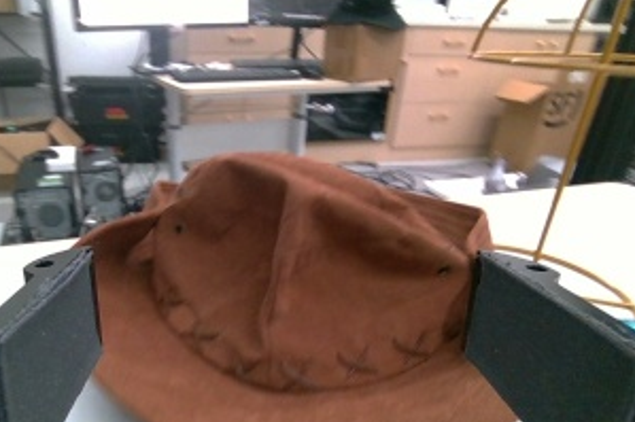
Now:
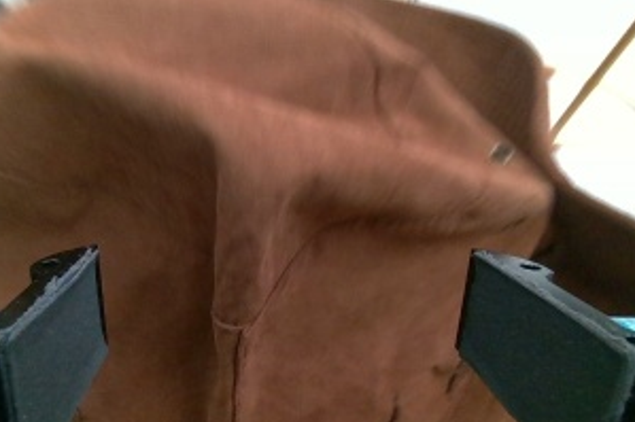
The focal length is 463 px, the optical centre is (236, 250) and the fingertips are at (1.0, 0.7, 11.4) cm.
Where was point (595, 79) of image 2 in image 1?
[538, 251]
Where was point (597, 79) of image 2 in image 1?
[539, 251]
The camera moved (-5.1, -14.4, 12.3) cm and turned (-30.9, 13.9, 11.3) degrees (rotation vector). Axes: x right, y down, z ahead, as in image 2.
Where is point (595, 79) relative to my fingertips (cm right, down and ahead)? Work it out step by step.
Same point in image 1: (538, 251)
Lens distortion: small
Corrected for the turn = (538, 251) rotated by (30.9, -13.9, -11.3) degrees = (404, -64)
Shift in x = 404 - 595 = -191 px
Pixels from centre = 404 - 236 = 168 px
Depth = (focal length · move right - pixels from centre · move ahead) / shift = (463 · (-5.1) - 168 · 12.3) / (-191) = (-2361.3 - 2066.4) / (-191) = -4427.7 / (-191) = 23.2 cm
Right of the camera ≈ 18.2 cm
Down from the camera ≈ -8.7 cm
From the fingertips = (right, down, depth) - fingertips = (18.2, -8.7, 23.2) - (1.0, 0.7, 11.4) = (17.2, -9.4, 11.8) cm
Between the fingers? no
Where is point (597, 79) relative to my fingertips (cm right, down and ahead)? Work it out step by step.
Same point in image 1: (539, 251)
Lens distortion: small
Corrected for the turn = (539, 251) rotated by (30.9, -13.9, -11.3) degrees = (405, -64)
Shift in x = 405 - 597 = -192 px
Pixels from centre = 405 - 236 = 169 px
Depth = (focal length · move right - pixels from centre · move ahead) / shift = (463 · (-5.1) - 169 · 12.3) / (-192) = (-2361.3 - 2078.7) / (-192) = -4440 / (-192) = 23.1 cm
Right of the camera ≈ 18.3 cm
Down from the camera ≈ -8.7 cm
From the fingertips = (right, down, depth) - fingertips = (18.3, -8.7, 23.1) - (1.0, 0.7, 11.4) = (17.3, -9.4, 11.7) cm
Between the fingers? no
